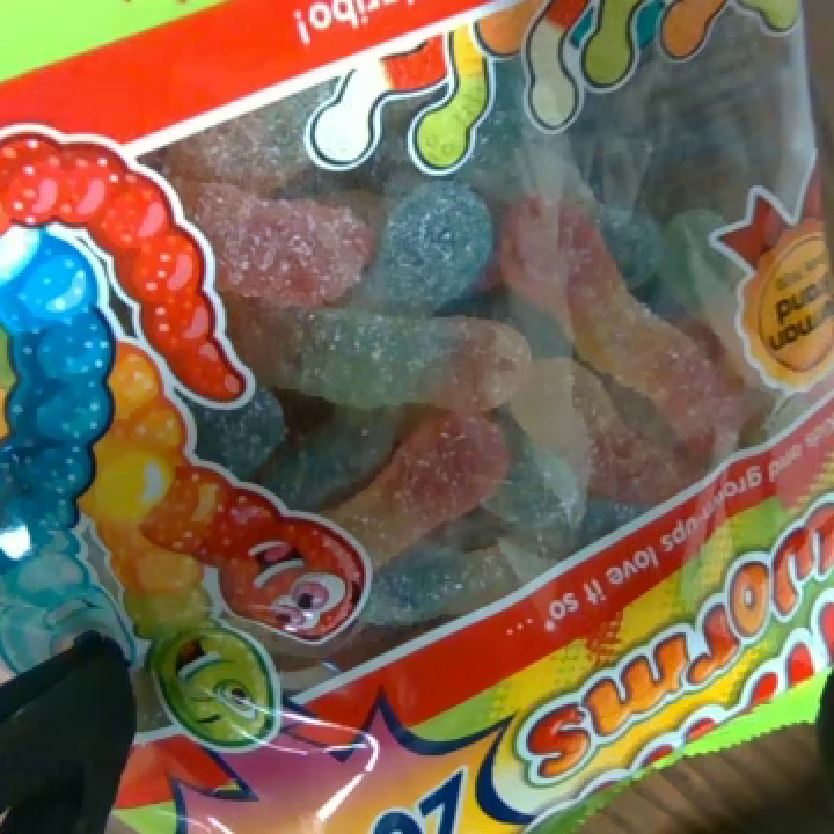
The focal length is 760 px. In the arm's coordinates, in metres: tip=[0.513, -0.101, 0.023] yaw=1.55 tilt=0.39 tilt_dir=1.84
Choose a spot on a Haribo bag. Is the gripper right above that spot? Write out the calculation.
Haribo bag: pixel (281, 323)
Going straight down, the gripper lands at: (449, 662)
Offset right in the image ≈ -0.018 m
Offset up in the image ≈ 0.046 m
Image right, in the arm's axes = (cos(yaw), sin(yaw)) = (cos(1.55), sin(1.55)) = (0.021, 1.000)
Image up, in the arm's axes = (-sin(yaw), cos(yaw)) = (-1.000, 0.021)
Move = offset right × image right + offset up × image up = -0.018 × (0.021, 1.000) + 0.046 × (-1.000, 0.021) = (-0.046, -0.017) m
Target = tip + move = (0.513, -0.101) + (-0.046, -0.017) = (0.467, -0.118) m
Length of the move = √((-0.046)² + (-0.017)²) = 0.049 m
Lined up (within 0.02 m)? 0.049 ≥ 0.02, so no
